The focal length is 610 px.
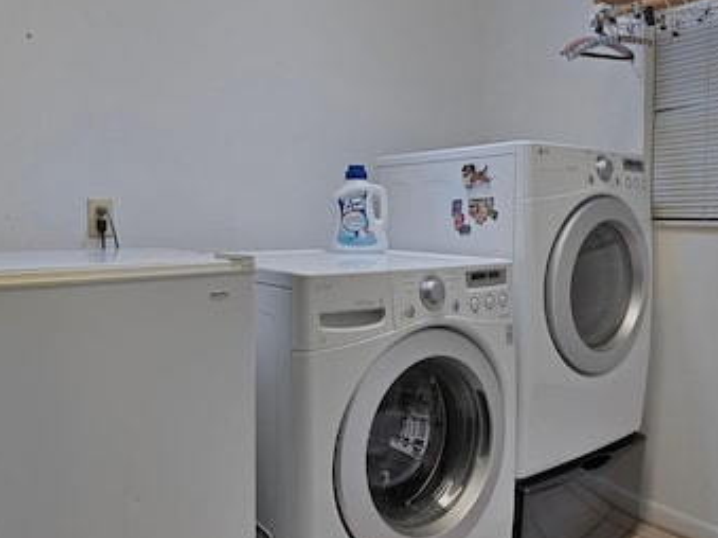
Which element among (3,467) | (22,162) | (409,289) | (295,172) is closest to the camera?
(3,467)

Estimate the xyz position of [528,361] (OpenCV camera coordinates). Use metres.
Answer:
(0.47, 0.26, 1.65)

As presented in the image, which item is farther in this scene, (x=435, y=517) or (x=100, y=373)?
(x=435, y=517)

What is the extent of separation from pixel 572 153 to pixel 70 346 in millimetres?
1434

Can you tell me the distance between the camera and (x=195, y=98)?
1.87 m

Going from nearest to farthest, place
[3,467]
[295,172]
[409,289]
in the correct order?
[3,467] → [409,289] → [295,172]

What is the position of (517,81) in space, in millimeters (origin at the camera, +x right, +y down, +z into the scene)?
(646, -750, 2557)

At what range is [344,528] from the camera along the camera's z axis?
1.21m

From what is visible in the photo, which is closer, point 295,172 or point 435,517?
point 435,517

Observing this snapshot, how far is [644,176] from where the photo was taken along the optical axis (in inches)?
80.9

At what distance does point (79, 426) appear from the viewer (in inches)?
37.9

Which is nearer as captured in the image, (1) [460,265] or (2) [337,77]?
(1) [460,265]

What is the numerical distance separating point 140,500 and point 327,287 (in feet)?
1.69

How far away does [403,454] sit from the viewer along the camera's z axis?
4.88 ft

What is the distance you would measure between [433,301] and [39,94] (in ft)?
3.72

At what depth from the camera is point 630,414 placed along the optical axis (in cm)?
199

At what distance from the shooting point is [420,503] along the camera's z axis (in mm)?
1468

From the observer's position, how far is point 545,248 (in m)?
1.70

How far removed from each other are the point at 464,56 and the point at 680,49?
0.88 m

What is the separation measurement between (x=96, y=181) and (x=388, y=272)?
2.96 feet

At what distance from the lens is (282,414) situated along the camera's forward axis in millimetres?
1205

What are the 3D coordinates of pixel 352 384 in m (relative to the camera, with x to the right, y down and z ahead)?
(-0.01, 0.24, 1.22)

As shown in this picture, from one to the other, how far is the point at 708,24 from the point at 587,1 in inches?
17.8
